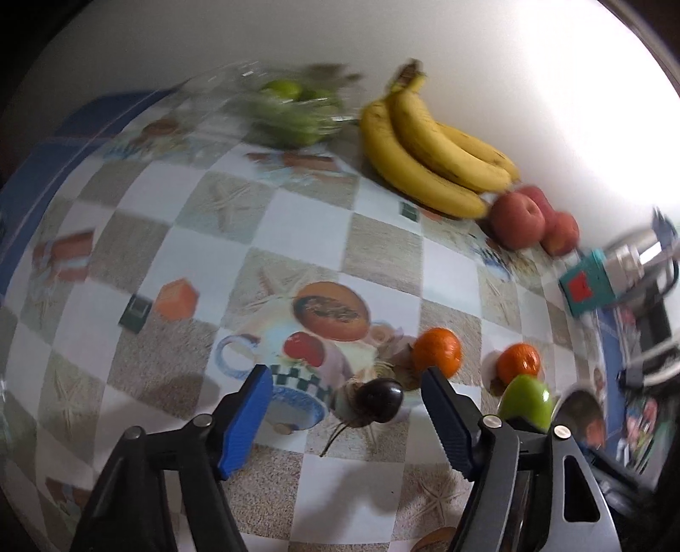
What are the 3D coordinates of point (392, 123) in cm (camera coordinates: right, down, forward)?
(4.9, -17.7, 21.8)

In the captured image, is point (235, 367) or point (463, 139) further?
point (463, 139)

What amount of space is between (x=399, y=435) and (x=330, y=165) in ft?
0.812

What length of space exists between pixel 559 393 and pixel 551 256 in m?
0.233

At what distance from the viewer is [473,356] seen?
0.196 meters

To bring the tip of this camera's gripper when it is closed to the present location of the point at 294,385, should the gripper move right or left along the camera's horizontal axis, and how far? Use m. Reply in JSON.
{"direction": "left", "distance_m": 0.030}

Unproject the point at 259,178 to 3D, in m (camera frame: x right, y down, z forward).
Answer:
(-0.074, -0.105, 0.201)

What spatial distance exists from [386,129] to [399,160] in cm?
3.6

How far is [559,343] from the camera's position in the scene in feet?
0.800

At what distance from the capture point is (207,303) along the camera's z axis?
15.0 centimetres

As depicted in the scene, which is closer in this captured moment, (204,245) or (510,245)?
(204,245)

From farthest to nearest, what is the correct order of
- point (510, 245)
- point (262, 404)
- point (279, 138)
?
point (510, 245)
point (279, 138)
point (262, 404)

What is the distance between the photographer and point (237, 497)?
0.108 metres

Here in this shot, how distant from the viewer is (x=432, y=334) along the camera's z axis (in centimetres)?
16.0

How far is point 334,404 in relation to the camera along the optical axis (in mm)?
150

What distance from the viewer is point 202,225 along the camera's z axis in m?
0.169

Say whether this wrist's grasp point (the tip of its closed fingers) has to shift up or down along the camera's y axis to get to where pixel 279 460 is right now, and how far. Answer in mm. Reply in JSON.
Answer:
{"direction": "down", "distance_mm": 58}

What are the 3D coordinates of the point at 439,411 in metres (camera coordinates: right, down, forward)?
(0.038, 0.045, 0.092)

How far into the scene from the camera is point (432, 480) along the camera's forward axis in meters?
0.144

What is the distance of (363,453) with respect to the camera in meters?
0.142

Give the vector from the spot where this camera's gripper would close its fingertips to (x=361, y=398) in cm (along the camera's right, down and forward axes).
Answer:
(1.0, 2.3, 1.3)

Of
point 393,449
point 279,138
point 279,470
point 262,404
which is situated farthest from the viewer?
point 279,138

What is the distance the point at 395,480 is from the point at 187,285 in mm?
187

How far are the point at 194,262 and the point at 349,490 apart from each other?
0.180 meters

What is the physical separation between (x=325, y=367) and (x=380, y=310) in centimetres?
5.7

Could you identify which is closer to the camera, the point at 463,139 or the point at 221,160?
the point at 221,160

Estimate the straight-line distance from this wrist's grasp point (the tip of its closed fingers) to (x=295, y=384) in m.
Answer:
0.037
